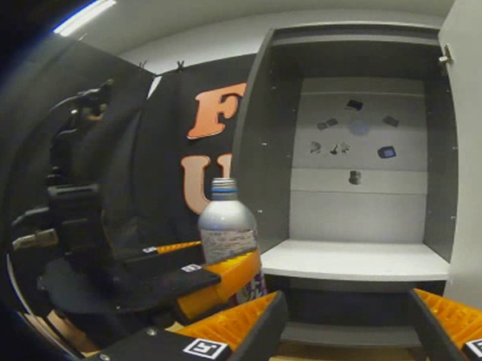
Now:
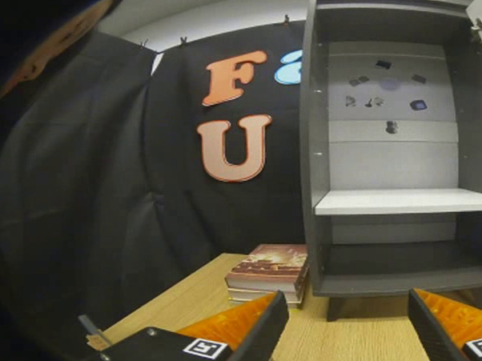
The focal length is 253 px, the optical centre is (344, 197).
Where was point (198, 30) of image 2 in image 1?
[194, 53]
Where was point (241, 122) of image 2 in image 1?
[219, 159]
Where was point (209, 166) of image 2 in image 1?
[189, 200]
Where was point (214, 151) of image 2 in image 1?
[194, 186]
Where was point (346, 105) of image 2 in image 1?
[311, 151]
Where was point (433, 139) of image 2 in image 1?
[399, 191]
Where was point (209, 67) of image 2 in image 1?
[198, 97]
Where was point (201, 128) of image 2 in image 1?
[184, 161]
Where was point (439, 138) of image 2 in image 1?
[406, 190]
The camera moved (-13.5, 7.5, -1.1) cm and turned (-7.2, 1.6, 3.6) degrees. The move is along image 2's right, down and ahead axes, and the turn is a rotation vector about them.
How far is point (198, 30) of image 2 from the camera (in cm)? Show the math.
Match in image 1: (194, 53)
Lens distortion: too large to triangulate
Estimated depth ≈ 91.7 cm
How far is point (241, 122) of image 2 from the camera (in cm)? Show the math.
Match in image 1: (219, 159)
Lens distortion: too large to triangulate
Estimated depth ≈ 88.8 cm
